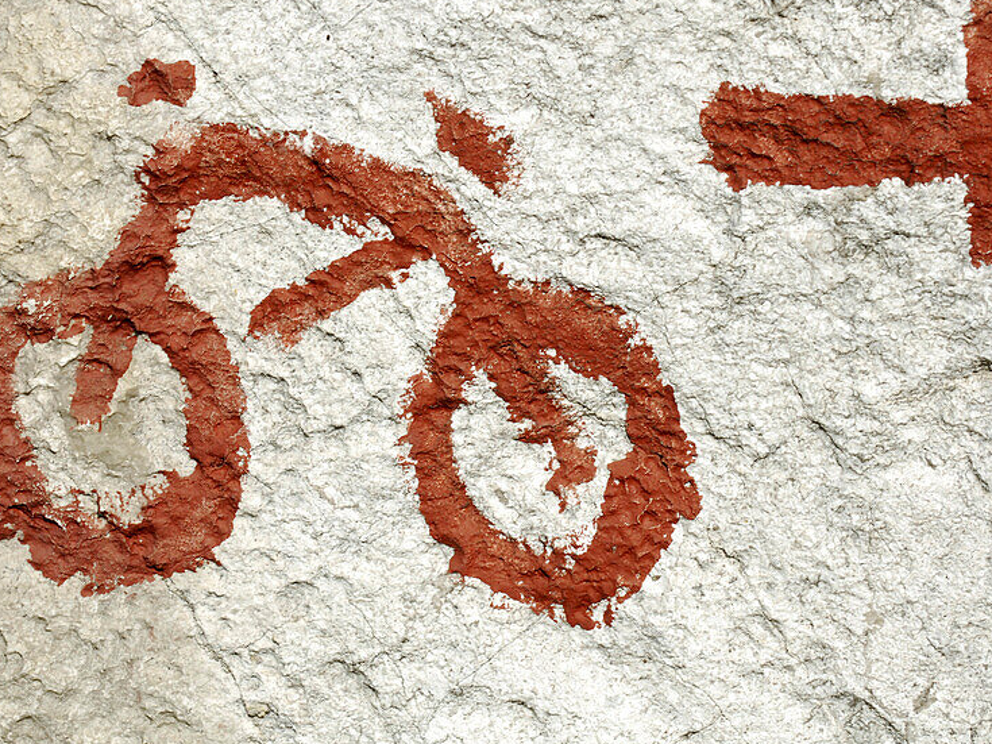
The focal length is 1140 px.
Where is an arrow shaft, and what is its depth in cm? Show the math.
Pixel: (829, 139)
Endpoints: (703, 135), (958, 147)
Apparent span = sqrt((958 - 703)^2 + (147 - 135)^2) = 255 px
Actual span: about 10.8 cm
Depth = focal length * actual span / apparent span = 1140 * 10.8 / 255 = 48.3 cm
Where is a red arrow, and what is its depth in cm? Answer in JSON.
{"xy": [985, 142], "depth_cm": 48.1}
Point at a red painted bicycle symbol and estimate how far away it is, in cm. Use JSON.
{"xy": [431, 399], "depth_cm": 49.4}
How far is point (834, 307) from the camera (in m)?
0.48
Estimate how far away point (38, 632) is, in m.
0.49
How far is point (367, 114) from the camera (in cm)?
49.1
